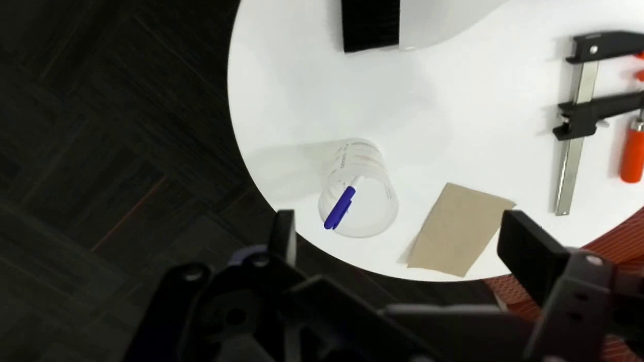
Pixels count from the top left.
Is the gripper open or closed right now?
The gripper is open, with a wide gap between its two black fingers.

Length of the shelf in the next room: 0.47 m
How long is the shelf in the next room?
0.47 m

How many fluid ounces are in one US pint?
16 fluid ounces

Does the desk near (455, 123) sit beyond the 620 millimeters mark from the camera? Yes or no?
no

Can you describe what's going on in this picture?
A black gripper reaches in from the bottom of the view toward a white table with a rounded edge. Several items rest on the table, including a clear cup, a brown piece of paper or card and a clamp. Dark flooring shows on the left, and something reddish is visible at the lower right.

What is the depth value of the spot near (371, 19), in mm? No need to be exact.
412 millimeters

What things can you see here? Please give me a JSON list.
["white table", "clear cup", "blue pen-like object", "brown paper or card", "bar clamp", "black and white object", "black gripper", "dark floor"]

